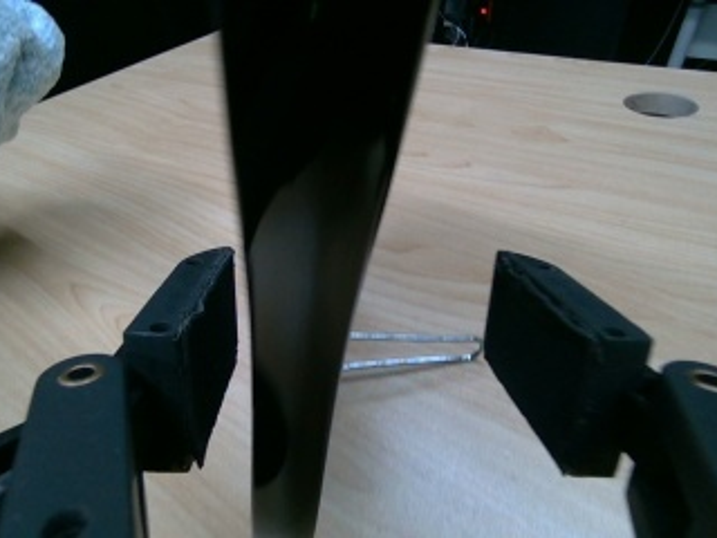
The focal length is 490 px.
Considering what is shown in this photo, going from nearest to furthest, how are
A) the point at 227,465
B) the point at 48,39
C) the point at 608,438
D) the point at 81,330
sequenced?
the point at 608,438 < the point at 227,465 < the point at 48,39 < the point at 81,330

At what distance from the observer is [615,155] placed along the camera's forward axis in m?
0.337

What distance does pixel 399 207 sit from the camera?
11.88 inches

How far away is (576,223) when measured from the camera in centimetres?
28.2

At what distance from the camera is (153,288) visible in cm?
25.6

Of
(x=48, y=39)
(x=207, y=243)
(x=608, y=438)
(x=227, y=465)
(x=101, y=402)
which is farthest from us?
(x=207, y=243)

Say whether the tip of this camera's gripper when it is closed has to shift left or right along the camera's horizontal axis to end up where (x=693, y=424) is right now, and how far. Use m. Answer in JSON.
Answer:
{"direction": "right", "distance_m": 0.041}

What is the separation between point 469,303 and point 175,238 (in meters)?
0.176

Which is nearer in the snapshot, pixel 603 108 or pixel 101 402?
pixel 101 402

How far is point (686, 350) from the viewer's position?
8.32 inches

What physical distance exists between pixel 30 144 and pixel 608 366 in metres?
0.485

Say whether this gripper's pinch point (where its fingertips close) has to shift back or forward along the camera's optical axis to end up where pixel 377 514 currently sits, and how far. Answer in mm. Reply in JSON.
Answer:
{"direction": "forward", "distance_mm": 51}

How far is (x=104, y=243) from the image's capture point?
289 millimetres

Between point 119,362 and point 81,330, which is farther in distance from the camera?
point 81,330

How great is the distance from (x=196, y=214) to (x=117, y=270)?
0.063m

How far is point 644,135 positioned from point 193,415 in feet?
1.247

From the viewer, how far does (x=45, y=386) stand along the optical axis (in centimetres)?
6.3

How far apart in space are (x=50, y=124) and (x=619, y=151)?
485mm

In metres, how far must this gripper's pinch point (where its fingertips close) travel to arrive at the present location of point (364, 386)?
0.099

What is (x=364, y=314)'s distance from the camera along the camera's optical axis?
0.769 feet

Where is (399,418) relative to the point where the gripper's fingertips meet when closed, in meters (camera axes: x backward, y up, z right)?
(-0.078, -0.049, 0.016)

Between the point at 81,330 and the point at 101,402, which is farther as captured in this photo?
the point at 81,330

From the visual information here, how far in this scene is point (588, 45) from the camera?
1.502m

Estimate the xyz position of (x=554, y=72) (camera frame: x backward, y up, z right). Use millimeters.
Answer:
(-458, 179, 178)

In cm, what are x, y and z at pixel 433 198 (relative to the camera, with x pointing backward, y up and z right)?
(-30.9, 4.4, 4.6)

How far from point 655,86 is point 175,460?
477 mm

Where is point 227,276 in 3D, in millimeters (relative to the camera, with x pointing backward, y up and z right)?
(-96, -2, -27)
